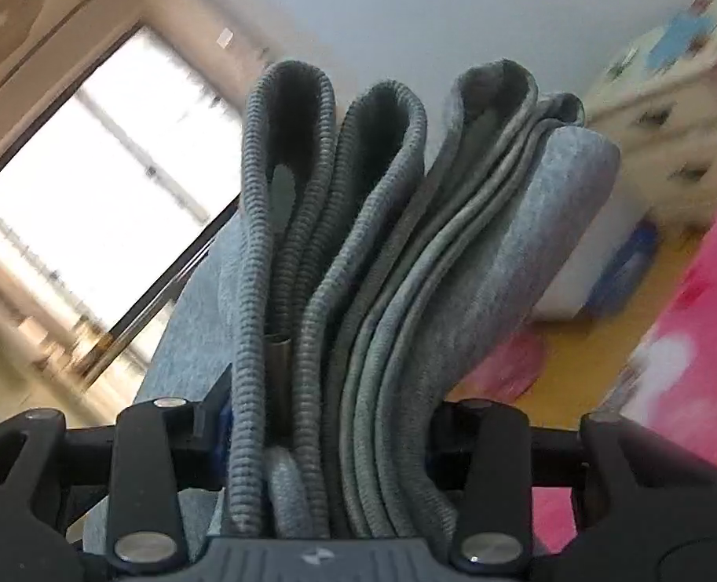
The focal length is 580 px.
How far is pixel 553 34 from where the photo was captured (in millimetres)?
1471

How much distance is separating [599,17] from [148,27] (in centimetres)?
252.6

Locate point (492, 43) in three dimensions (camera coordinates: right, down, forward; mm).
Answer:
(387, -689, 1513)

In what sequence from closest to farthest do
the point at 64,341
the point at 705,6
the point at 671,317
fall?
the point at 671,317 < the point at 705,6 < the point at 64,341

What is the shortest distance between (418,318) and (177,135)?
3.286 meters

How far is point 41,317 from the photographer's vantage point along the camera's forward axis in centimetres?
297.8

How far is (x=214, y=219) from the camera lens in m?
3.222

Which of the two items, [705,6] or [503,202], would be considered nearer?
[503,202]

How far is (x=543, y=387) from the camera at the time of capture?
1644mm

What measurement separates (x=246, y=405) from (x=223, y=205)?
128.85 inches

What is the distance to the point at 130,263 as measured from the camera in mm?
3161

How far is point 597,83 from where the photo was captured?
1.411m

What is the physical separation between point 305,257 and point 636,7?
1.609 meters

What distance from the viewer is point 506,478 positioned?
74 mm

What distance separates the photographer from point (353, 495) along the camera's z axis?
9.0 centimetres

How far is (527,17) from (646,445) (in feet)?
5.440

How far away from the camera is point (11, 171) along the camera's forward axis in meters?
2.920

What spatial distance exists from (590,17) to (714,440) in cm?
131.0

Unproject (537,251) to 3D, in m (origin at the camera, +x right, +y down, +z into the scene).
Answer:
(0.032, -0.007, 0.102)

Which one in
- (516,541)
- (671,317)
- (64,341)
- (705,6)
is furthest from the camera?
(64,341)

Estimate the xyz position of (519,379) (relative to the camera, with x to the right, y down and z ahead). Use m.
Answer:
(0.502, 0.278, 1.764)

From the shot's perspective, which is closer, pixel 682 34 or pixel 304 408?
pixel 304 408

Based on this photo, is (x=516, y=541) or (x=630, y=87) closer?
(x=516, y=541)
